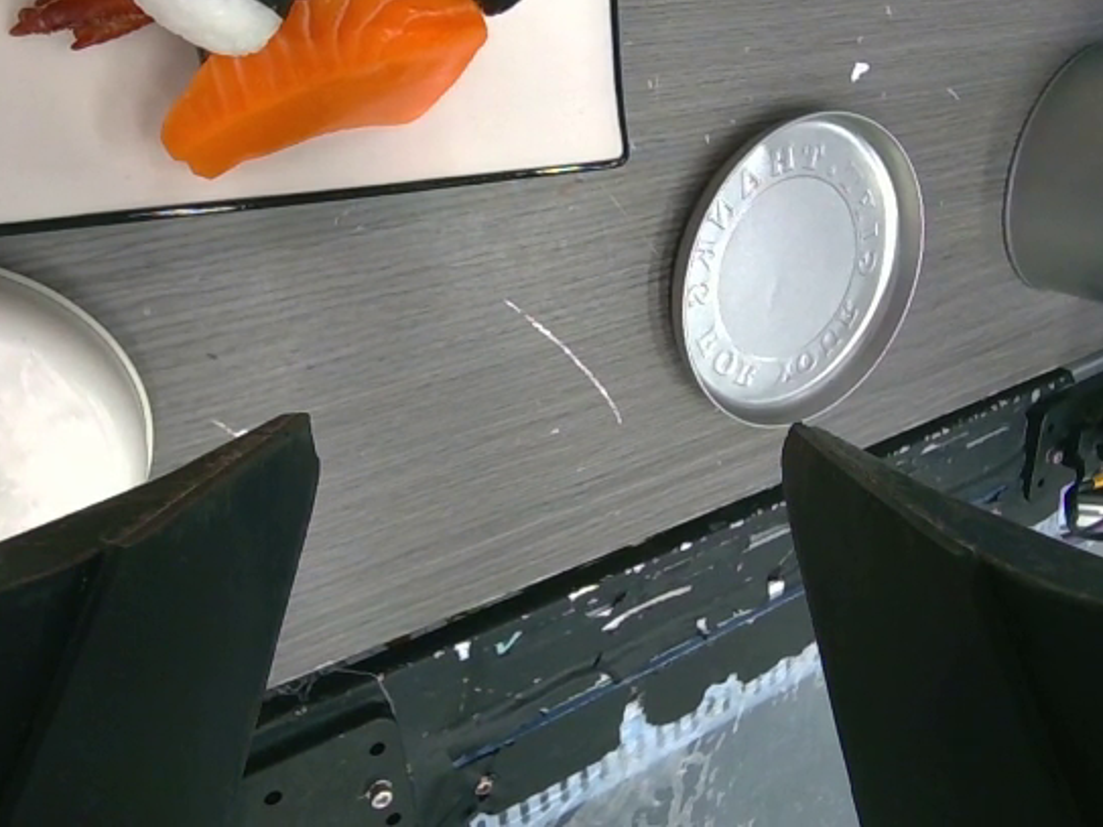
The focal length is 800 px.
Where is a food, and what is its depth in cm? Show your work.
Position in the image: (366, 53)
Endpoints: (171, 111), (484, 23)
Size in the image = sqrt((484 - 171)**2 + (111 - 23)**2) = 325 px
True size ~ 7.9 cm
Depth = focal length * true size / size in the image = 800 * 7.9 / 325 = 19.4 cm
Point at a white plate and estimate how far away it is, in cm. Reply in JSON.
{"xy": [45, 439], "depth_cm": 20.6}
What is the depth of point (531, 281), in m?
0.290
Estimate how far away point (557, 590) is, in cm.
34.5
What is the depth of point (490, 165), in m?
0.247
